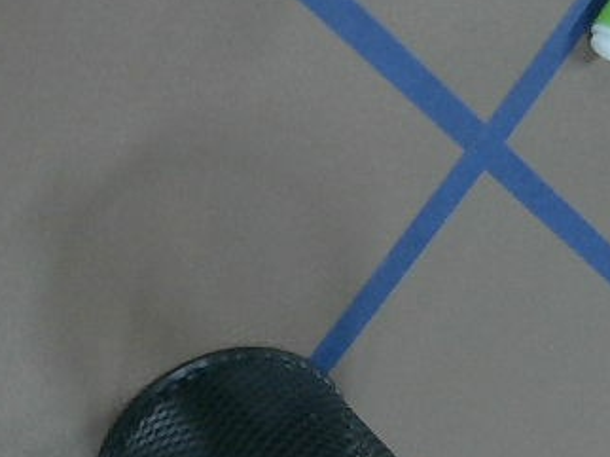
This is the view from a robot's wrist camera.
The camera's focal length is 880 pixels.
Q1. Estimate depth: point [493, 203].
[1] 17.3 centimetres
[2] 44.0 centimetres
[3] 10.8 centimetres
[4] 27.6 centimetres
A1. [4] 27.6 centimetres

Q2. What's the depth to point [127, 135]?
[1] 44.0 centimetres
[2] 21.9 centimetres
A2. [2] 21.9 centimetres

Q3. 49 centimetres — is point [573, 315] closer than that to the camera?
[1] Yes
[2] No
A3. [1] Yes

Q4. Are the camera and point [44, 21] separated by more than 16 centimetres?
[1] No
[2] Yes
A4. [2] Yes

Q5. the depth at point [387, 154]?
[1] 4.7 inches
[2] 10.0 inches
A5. [2] 10.0 inches

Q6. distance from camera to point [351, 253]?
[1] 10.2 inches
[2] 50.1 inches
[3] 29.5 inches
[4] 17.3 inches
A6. [1] 10.2 inches

